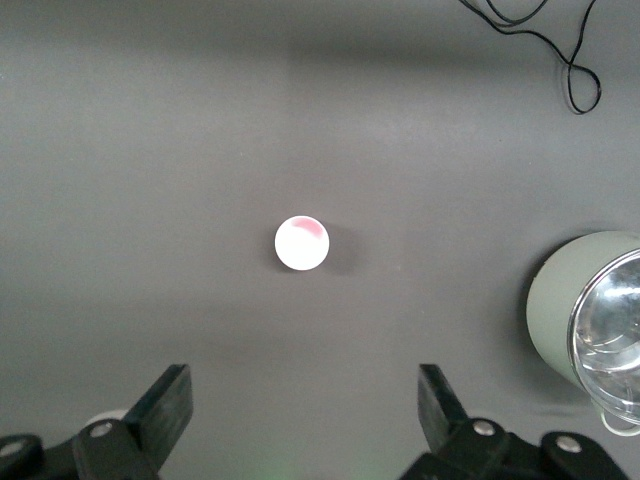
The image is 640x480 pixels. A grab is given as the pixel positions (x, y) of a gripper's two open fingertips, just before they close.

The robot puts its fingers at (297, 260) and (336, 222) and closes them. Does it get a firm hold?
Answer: No

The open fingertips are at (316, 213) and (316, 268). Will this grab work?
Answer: Yes

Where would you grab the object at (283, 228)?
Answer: [[274, 249], [330, 249]]

